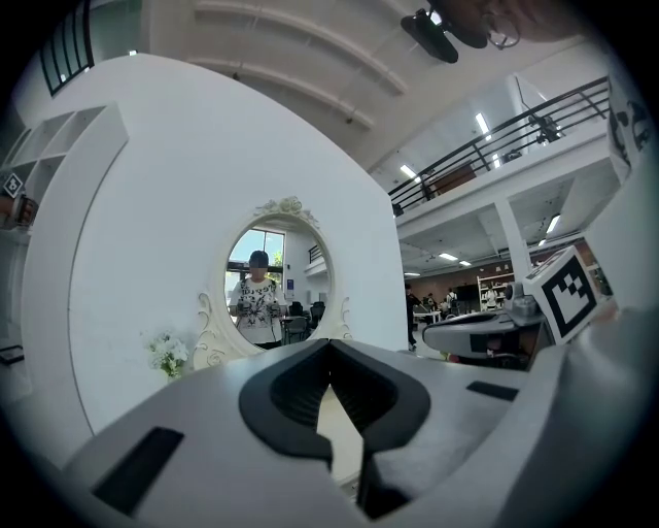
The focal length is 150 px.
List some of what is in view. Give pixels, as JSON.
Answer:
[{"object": "oval mirror", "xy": [277, 285]}]

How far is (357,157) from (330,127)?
1366 millimetres

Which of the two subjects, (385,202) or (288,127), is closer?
(288,127)

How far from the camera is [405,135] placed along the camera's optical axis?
3221 mm

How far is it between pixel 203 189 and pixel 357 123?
4.803 metres

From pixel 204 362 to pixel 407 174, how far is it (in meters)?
6.274

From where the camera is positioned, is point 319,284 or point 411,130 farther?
point 411,130

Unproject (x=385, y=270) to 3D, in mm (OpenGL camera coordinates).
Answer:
(352, -41, -951)

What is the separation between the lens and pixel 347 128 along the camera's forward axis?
3.545 meters

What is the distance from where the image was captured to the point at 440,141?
11.109ft

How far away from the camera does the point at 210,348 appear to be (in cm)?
39.0

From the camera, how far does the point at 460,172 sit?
224.3 centimetres

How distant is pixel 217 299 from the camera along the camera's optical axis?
0.443 meters

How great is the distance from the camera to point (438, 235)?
10.538 ft

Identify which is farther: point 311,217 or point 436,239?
point 436,239

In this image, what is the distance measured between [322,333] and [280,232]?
1.510 ft

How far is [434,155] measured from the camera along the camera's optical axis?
12.884 feet

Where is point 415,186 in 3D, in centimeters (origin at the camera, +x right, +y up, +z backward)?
(189.1, 172.9, -297.8)
